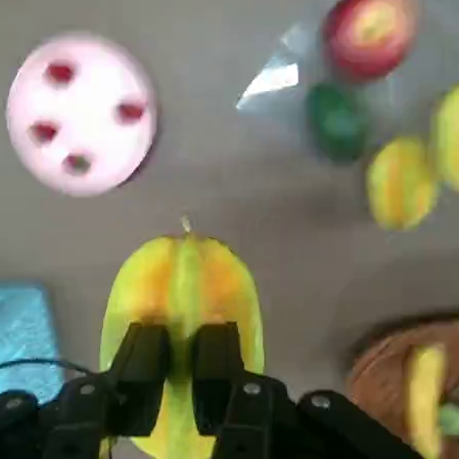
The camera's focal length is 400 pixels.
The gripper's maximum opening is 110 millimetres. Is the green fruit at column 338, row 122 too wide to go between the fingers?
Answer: No.
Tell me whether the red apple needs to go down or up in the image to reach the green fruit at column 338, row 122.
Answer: down
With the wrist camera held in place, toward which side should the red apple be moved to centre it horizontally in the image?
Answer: left
